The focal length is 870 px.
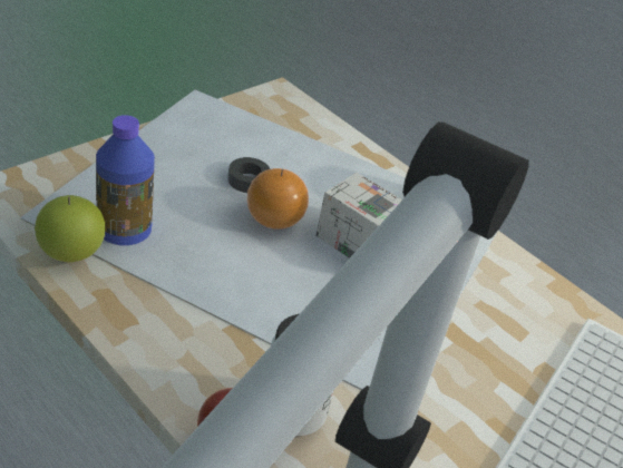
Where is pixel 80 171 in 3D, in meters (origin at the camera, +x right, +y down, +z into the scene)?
(-0.312, -0.085, 1.178)

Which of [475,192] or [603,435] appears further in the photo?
[603,435]

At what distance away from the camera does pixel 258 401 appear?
45.4cm

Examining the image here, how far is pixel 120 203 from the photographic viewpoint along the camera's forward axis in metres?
1.031

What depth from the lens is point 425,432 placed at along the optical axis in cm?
72.1

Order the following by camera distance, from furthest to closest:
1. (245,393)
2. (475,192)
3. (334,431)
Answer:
(334,431), (475,192), (245,393)

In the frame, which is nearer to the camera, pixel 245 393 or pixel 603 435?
pixel 245 393

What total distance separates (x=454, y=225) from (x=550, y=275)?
676 mm

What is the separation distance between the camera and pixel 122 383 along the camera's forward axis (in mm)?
923

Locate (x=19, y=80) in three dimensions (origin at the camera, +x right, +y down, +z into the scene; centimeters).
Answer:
(-85.3, -44.8, 253.7)

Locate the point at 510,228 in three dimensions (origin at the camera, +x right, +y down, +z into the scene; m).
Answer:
(0.533, -0.013, 2.345)

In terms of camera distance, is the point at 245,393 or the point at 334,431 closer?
the point at 245,393

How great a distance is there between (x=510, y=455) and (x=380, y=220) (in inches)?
12.52

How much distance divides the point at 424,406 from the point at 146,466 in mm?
831

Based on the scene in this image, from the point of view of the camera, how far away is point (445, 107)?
2777 mm

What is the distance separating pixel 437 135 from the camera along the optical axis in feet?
1.783

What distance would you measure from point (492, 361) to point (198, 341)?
0.340 m

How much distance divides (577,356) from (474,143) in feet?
1.852

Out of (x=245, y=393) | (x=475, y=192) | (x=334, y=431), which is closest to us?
(x=245, y=393)

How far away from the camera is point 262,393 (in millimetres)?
456

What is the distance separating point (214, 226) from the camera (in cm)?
112.7

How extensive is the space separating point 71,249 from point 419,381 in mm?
502

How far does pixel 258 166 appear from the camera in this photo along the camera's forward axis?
121.1cm
